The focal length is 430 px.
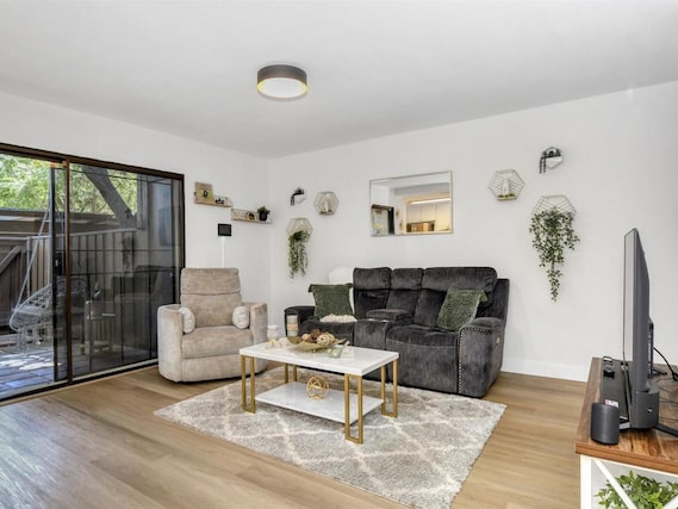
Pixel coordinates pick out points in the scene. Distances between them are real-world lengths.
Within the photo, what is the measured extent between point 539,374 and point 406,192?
2.21 metres

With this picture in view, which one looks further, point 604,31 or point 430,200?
point 430,200

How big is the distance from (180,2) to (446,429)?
289 centimetres

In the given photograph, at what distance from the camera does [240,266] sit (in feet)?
17.5

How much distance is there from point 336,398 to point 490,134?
9.57ft

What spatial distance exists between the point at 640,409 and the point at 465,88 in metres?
2.77

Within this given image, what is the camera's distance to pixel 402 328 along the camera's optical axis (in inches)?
145

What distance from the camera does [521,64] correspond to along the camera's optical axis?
3075 millimetres

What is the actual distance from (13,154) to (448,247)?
4.01 metres

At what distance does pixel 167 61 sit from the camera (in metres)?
2.87

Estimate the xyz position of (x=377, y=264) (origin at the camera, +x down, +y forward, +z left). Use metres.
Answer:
(0.11, 4.91, -0.43)

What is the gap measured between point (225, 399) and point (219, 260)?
2.21 m

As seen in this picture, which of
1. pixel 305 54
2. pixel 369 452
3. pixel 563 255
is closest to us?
pixel 369 452

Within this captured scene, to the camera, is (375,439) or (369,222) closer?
(375,439)

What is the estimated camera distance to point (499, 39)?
8.88 ft

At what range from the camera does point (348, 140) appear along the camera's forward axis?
16.2ft

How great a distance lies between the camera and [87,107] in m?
3.71

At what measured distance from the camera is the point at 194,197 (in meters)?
4.78

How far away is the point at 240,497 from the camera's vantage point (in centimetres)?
194

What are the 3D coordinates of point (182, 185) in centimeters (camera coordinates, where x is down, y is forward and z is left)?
(-77, 469, 174)

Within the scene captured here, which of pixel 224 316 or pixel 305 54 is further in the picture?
pixel 224 316

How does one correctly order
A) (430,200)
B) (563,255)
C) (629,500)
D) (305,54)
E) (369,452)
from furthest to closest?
1. (430,200)
2. (563,255)
3. (305,54)
4. (369,452)
5. (629,500)

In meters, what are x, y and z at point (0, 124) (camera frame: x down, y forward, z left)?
(-1.04, 3.30, 2.70)
